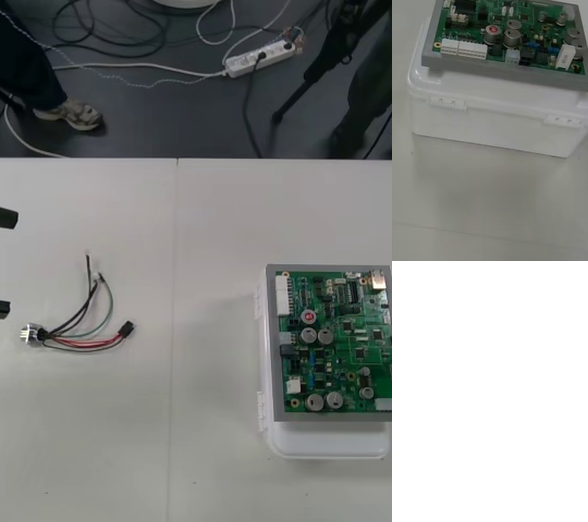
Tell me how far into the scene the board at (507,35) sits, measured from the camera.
39.4cm
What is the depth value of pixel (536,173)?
47.5cm
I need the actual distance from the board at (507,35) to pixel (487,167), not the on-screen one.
17.7cm
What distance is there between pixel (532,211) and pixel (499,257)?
7.9cm
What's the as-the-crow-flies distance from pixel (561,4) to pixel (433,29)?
18.4cm
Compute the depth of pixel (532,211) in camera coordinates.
43.4cm
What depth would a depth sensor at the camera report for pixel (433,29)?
40.7cm
